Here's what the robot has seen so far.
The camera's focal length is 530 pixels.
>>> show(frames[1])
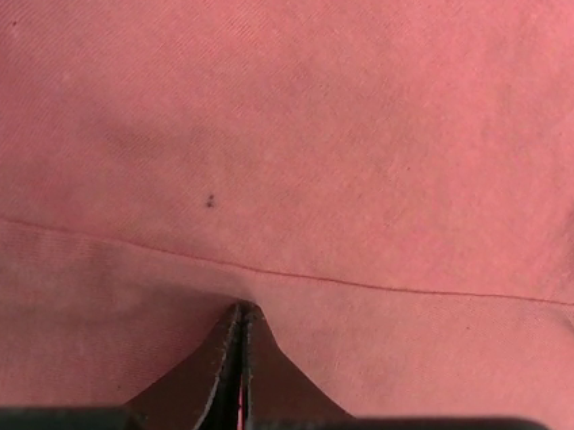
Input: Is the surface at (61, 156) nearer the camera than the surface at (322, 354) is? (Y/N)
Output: Y
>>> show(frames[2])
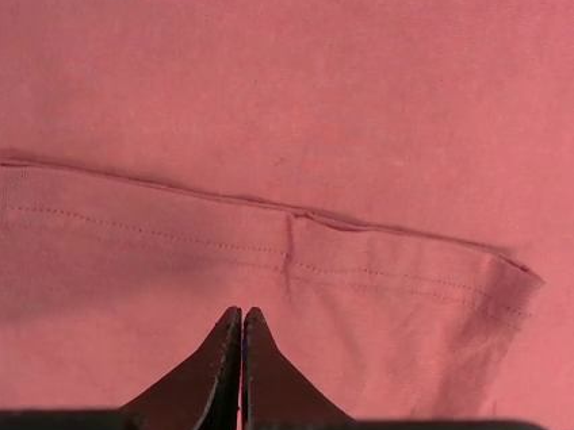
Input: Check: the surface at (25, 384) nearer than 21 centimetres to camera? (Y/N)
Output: Y
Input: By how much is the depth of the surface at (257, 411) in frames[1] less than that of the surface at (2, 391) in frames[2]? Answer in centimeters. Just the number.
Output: 9.1
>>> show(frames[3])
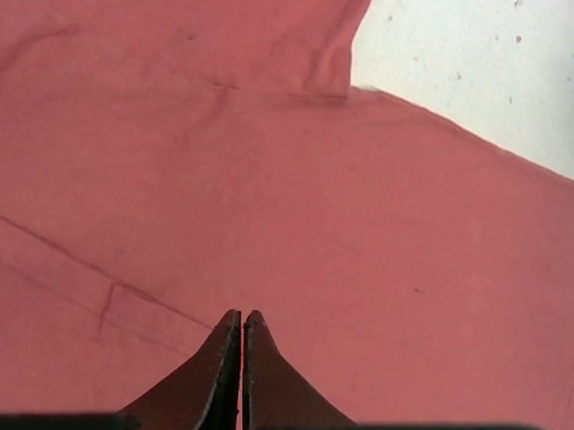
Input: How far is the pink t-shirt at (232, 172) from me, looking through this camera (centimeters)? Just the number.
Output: 32.4
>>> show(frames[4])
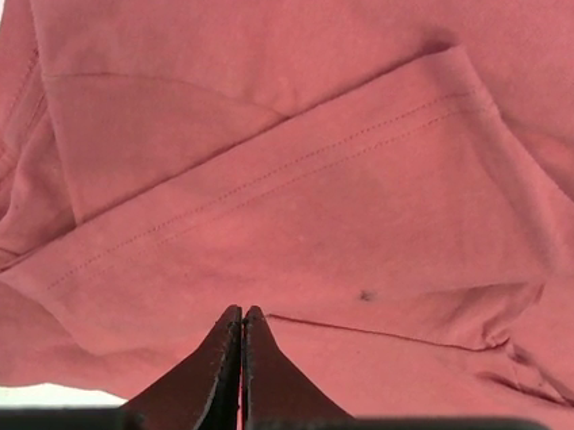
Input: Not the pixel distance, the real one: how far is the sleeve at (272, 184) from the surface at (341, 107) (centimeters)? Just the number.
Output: 3.5
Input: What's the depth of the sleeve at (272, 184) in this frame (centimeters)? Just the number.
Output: 18.5
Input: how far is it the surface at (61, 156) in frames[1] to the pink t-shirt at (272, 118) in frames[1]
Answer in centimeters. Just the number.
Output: 5.0
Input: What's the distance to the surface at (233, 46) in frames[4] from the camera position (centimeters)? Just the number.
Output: 17.0
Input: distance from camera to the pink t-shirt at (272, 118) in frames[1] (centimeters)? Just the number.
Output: 13.2
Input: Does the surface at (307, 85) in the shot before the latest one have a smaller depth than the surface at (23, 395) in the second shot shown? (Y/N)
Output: N
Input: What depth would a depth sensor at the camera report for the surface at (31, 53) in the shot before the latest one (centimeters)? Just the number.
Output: 26.6
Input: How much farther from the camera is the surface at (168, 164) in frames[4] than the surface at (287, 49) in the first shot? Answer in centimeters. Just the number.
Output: 5.7
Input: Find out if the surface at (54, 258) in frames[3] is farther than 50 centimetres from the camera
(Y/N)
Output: N
